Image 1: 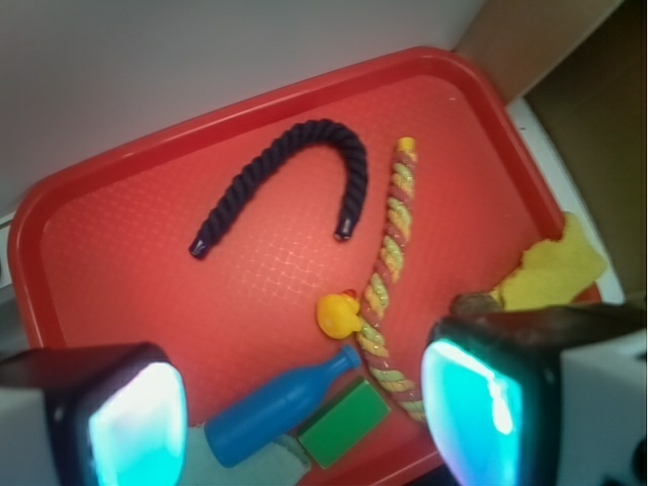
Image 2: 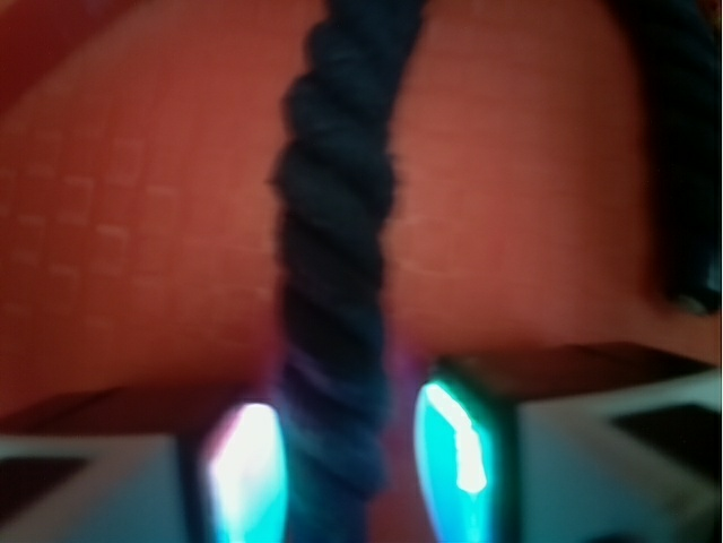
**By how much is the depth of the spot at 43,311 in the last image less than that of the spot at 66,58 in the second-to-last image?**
0.103 meters.

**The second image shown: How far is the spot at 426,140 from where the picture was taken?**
0.069 meters.

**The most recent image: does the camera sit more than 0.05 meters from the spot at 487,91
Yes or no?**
Yes.

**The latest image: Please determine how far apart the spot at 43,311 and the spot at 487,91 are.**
0.094 meters.

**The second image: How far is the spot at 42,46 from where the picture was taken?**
0.065 meters.

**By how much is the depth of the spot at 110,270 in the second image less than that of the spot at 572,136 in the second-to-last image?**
0.214 meters.

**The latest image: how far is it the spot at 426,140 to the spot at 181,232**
0.048 meters.

